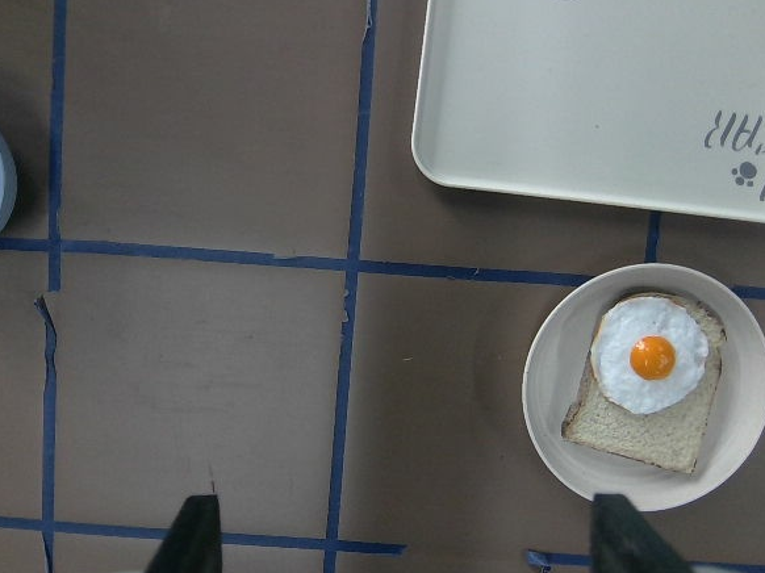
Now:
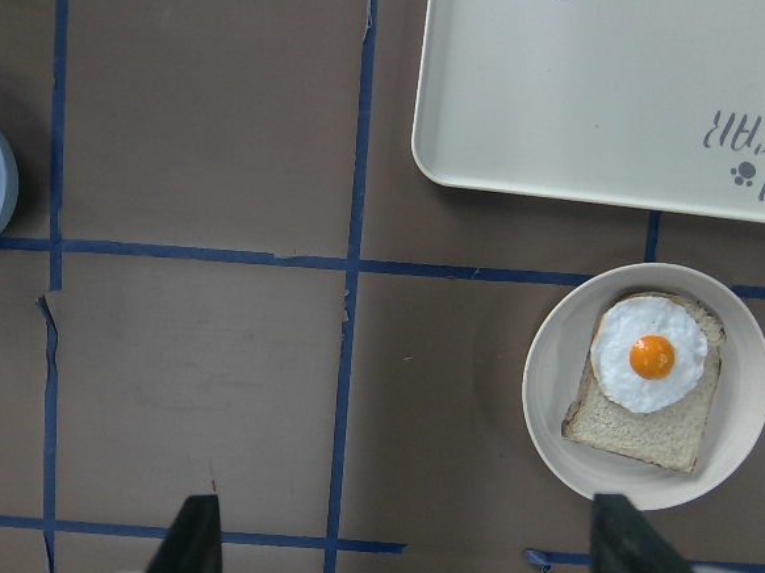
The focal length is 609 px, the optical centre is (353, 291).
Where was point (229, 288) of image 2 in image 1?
[228, 289]
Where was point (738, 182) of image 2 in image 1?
[738, 182]
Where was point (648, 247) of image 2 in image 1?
[649, 248]
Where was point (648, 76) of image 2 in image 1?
[649, 76]
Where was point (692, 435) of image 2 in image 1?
[692, 436]
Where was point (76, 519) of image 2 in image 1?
[75, 520]
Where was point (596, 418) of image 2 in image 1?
[596, 419]
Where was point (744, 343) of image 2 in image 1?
[745, 344]
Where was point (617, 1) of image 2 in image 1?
[617, 1]
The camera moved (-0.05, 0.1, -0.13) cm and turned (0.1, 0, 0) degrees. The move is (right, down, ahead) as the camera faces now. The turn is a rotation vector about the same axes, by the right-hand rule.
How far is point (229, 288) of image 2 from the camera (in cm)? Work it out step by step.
Same point in image 1: (228, 289)
Lens distortion: small
Corrected for the turn = (228, 289) rotated by (-0.1, 0, 0) degrees = (228, 290)
Shift in y = 290 - 288 = 2 px, too small to triangulate
Estimated depth: about 49.6 cm
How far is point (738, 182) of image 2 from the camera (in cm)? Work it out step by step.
Same point in image 1: (738, 182)
Lens distortion: small
Corrected for the turn = (738, 182) rotated by (-0.1, 0, 0) degrees = (738, 183)
Shift in y = 183 - 182 = 1 px, too small to triangulate
Estimated depth: about 48.9 cm
